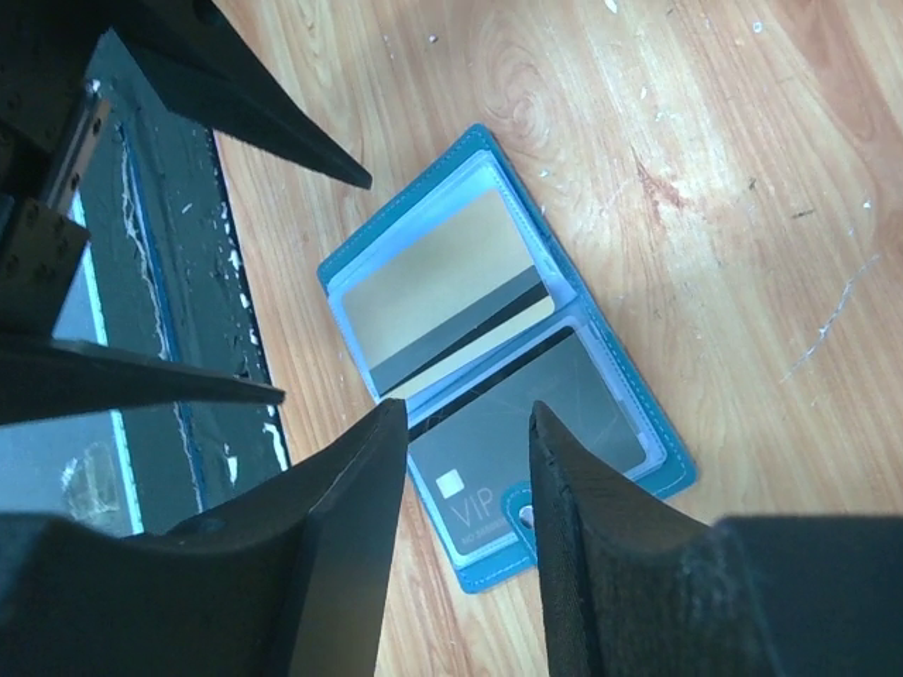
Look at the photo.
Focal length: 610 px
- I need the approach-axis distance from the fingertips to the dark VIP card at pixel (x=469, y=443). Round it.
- 4 cm from the fingertips.
